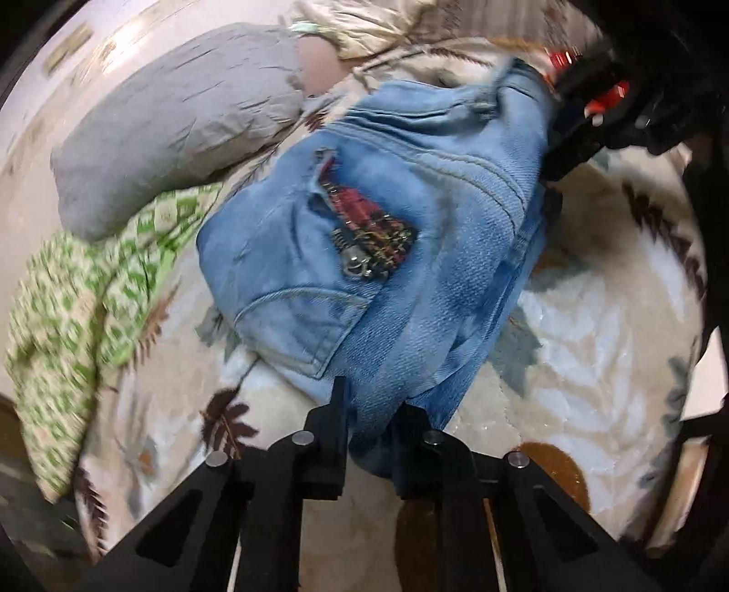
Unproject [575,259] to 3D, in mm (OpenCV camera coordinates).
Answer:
(133, -33, 136)

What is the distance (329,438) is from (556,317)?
5.20 inches

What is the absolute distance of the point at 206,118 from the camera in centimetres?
30.4

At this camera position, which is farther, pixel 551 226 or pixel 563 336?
pixel 551 226

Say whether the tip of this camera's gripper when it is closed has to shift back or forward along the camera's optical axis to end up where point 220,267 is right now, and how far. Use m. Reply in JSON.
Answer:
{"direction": "forward", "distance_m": 0.043}

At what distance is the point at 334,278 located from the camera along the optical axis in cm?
12.4

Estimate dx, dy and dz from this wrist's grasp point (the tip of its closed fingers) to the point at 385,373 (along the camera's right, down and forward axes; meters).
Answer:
(0.008, -0.013, -0.032)

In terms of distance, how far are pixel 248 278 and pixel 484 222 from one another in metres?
0.13

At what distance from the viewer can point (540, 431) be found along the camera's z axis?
10.9 cm

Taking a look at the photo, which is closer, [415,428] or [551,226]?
[415,428]

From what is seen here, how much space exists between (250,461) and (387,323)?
70mm

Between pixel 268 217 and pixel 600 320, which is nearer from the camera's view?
pixel 600 320

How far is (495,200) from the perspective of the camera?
0.09 metres

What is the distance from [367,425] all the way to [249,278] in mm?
107

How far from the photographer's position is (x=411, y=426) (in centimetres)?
8.8

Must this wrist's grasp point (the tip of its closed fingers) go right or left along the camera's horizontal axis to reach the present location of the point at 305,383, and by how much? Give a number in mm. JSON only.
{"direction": "left", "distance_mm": 28}

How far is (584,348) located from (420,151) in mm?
136

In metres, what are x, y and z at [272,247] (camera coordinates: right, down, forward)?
(-0.051, -0.037, 0.150)

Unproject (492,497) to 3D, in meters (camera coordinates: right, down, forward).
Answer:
(0.038, 0.054, 0.062)

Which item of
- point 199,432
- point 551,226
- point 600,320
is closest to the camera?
point 600,320

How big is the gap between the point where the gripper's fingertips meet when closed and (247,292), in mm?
84

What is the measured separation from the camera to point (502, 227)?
90 mm

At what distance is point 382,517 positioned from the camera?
11.7cm

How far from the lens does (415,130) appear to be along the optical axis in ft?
0.46

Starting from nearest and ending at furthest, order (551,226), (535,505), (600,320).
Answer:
(535,505) → (600,320) → (551,226)

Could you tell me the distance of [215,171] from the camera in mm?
409

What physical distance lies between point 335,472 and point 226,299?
0.14 meters
